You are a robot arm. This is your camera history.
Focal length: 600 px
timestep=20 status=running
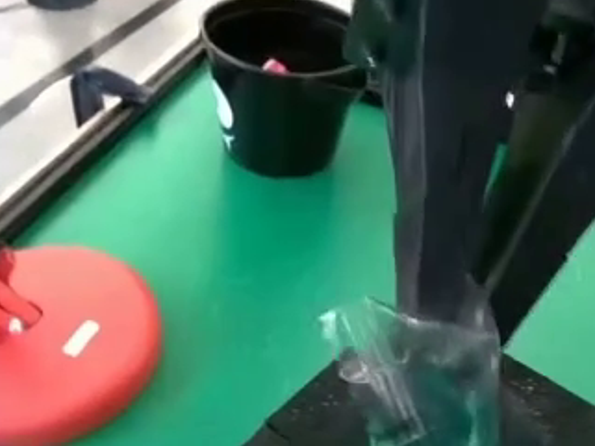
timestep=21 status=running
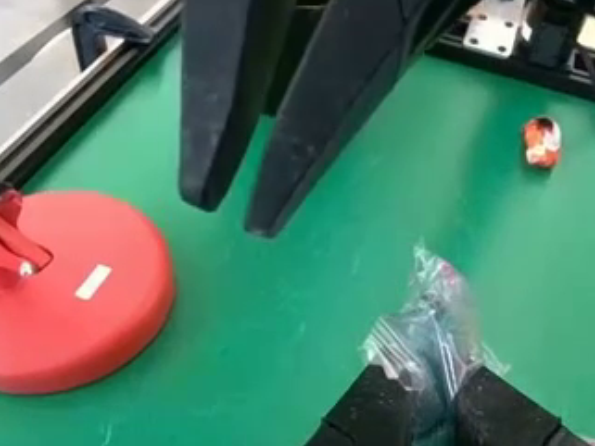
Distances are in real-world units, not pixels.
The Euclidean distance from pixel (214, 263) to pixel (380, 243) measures 12.5 centimetres.
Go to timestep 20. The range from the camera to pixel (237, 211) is 53.0 centimetres.
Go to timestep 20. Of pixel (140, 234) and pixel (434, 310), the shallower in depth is pixel (434, 310).
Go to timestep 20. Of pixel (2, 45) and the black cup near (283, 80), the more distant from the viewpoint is pixel (2, 45).
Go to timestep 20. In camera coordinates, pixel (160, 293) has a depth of 46.0 centimetres.
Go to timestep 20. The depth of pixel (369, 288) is 47.3 centimetres.
